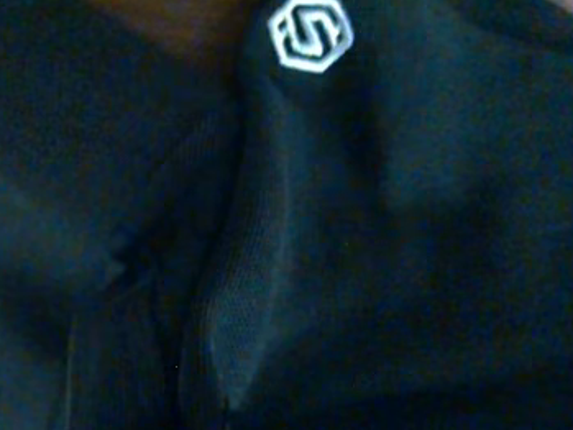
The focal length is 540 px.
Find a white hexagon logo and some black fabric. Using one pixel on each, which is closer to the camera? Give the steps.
White hexagon logo: at (307, 32), depth ≈ 13.9 cm
Black fabric: at (381, 250), depth ≈ 17.0 cm
Compare the depths: 13.9 < 17.0
Closer: white hexagon logo
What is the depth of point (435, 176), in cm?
16.4
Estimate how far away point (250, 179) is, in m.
0.15
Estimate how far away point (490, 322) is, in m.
0.18
